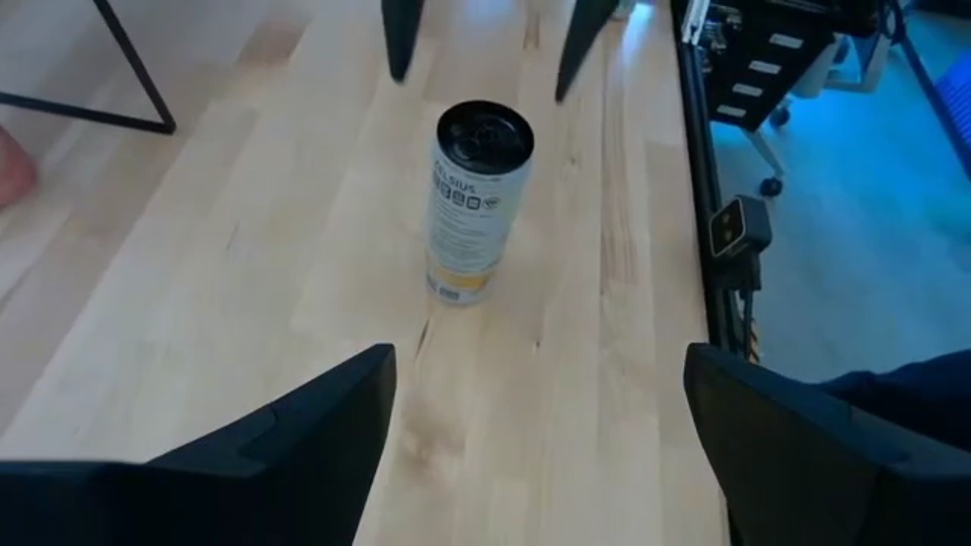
narrower than 6.4 centimeters, the pale canned beverage at (483, 134)? Return JSON.
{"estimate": true}
Camera distance of the pale canned beverage at (483, 134)? Use centimeters. Return JSON.
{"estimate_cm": 26.9}
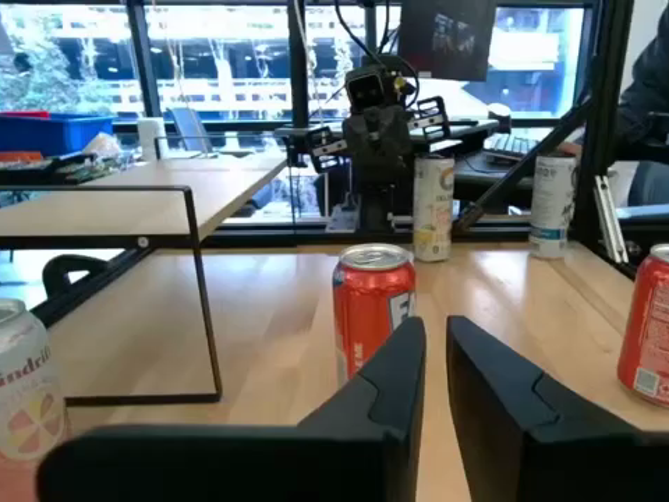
Camera distance of the black post at (152, 91)? Use centimeters. Return JSON.
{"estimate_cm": 311.8}
